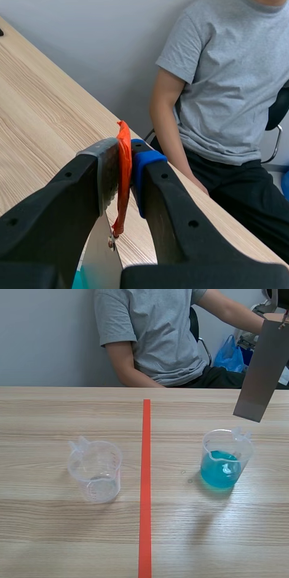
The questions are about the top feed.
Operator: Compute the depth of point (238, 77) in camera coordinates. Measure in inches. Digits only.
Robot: 28.2
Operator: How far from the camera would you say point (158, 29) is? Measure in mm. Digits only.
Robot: 847
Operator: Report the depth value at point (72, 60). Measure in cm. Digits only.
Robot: 89.9
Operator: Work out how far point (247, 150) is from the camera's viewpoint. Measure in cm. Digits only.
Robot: 82.5
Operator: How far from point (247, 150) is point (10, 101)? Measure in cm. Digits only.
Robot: 72.6
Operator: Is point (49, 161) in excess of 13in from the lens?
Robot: yes
